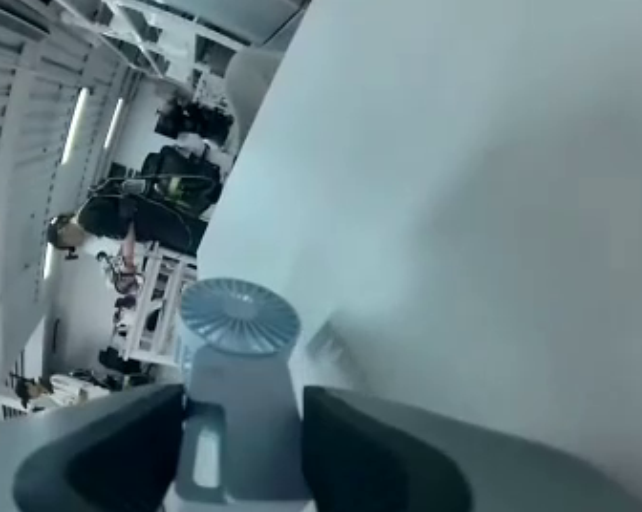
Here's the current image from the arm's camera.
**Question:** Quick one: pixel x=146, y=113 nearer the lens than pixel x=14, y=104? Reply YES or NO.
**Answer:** NO.

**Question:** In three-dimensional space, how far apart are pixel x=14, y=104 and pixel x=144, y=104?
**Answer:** 3.07m or so.

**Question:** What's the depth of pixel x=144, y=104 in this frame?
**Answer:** Its depth is about 4.52m.

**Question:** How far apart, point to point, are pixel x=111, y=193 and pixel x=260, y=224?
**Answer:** Just about 1.57m.

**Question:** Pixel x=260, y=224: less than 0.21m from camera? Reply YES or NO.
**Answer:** NO.

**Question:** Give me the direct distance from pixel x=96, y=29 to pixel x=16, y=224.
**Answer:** Somewhere around 3.32m.

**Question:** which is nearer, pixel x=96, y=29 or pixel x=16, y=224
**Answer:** Pixel x=96, y=29.

